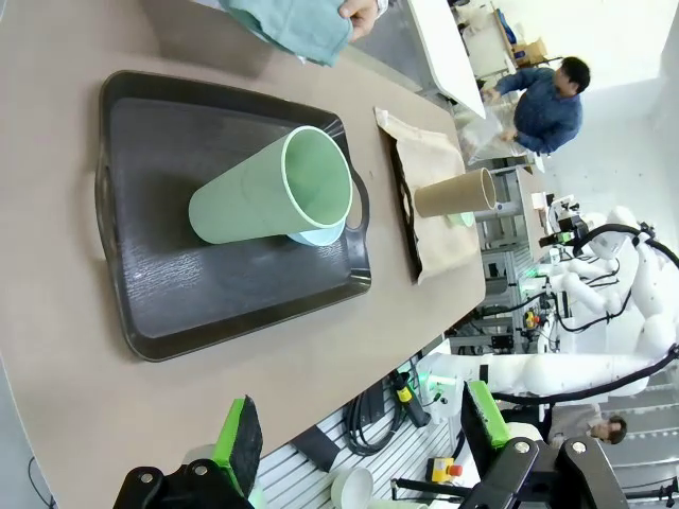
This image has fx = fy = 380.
Can you tell if point 619,100 is closer to the camera than point 282,285?
Options: No | Yes
-> No
i need the depth for point 317,314
Options: 57.9 inches | 12.7 inches | 35.0 inches | 21.1 inches
-> 21.1 inches
Does the camera see point 222,477 at a greater distance than point 428,28?
Options: No | Yes
-> No
For this image, is point 63,426 less than 5 inches away from the camera?
Options: No | Yes
-> No
Find the real distance, not the image one, between point 11,308 and point 619,100.
Options: 129.4 inches | 189.6 inches
-> 189.6 inches
